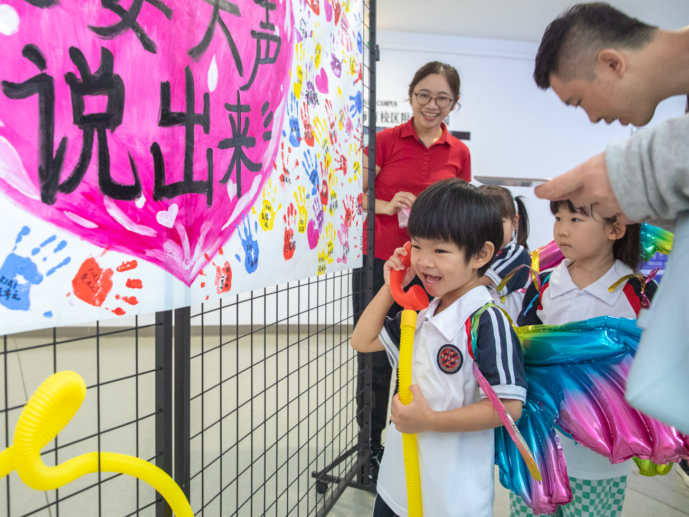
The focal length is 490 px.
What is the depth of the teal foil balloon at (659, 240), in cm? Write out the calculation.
Endpoints: (647, 223), (647, 261)
True size ≈ 11.2 cm
Apparent size = 261 - 223 = 38 px
Distance from the camera = focal length × true size / apparent size = 490 × 11.2 / 38 = 144.4 cm
